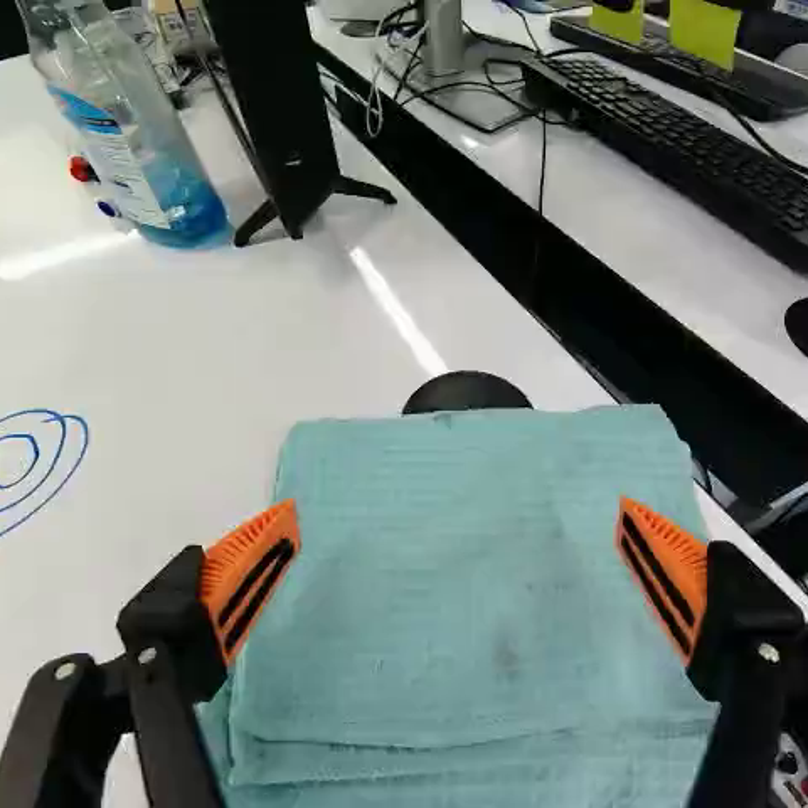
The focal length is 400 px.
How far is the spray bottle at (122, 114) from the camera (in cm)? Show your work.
Actual size: about 6.8 cm
Endpoints: (81, 135), (164, 94)
Size in the image = sqrt((164 - 81)^2 + (135 - 94)^2) = 93 px
Depth = focal length * actual size / size in the image = 400 * 6.8 / 93 = 29.2 cm
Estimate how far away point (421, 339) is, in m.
0.300
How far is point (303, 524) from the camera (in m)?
0.206
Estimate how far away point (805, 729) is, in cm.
10.4
